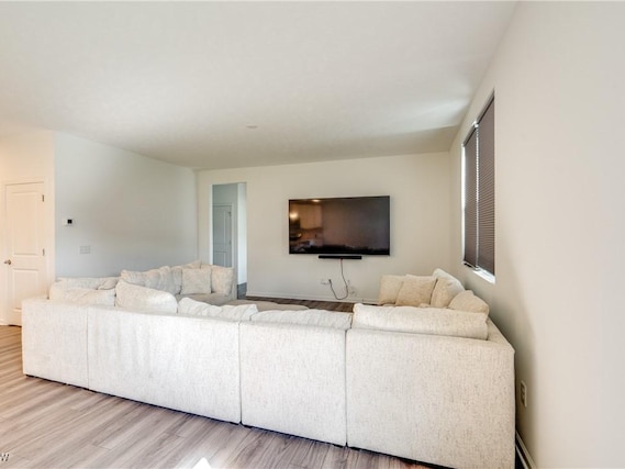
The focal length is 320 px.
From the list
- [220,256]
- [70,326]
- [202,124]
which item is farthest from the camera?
[220,256]

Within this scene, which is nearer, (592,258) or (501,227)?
(592,258)

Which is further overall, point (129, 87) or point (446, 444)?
point (129, 87)

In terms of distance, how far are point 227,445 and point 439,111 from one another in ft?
11.8

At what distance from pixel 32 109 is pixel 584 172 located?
449 cm

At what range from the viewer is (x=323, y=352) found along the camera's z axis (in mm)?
1883

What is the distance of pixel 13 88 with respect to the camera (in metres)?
2.70

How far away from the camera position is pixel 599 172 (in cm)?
111

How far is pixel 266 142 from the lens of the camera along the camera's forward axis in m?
4.58

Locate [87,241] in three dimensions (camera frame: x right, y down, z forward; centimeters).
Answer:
(-320, 9, 438)

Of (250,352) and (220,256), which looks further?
(220,256)

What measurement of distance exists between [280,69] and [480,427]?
269cm

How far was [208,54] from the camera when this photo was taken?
89.1 inches

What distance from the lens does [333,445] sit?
6.32 feet

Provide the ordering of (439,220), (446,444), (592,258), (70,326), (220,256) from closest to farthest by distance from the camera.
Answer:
(592,258) < (446,444) < (70,326) < (439,220) < (220,256)

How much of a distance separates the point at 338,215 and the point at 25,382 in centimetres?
456

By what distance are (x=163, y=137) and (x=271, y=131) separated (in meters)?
1.53

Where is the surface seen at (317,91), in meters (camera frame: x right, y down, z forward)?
(0.05, -1.31, 2.93)

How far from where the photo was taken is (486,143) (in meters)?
2.83

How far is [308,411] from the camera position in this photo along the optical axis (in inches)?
75.5

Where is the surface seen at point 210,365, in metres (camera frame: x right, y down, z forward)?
(-0.69, 0.88, 2.10)

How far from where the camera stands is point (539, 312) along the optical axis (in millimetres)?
1593

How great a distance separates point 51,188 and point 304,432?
168 inches
